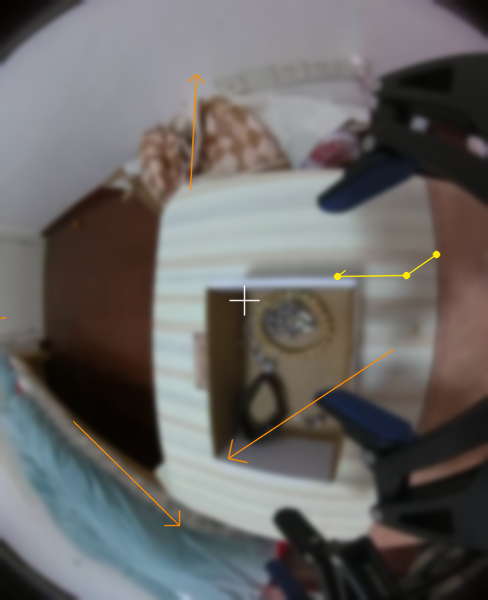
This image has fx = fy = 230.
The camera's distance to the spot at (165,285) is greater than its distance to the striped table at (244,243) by 40 mm.
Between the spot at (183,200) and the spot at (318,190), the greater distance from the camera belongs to the spot at (183,200).
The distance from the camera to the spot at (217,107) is 443 mm.
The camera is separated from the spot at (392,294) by 199 mm.
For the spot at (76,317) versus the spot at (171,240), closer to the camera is the spot at (171,240).
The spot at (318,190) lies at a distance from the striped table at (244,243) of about 102 mm.
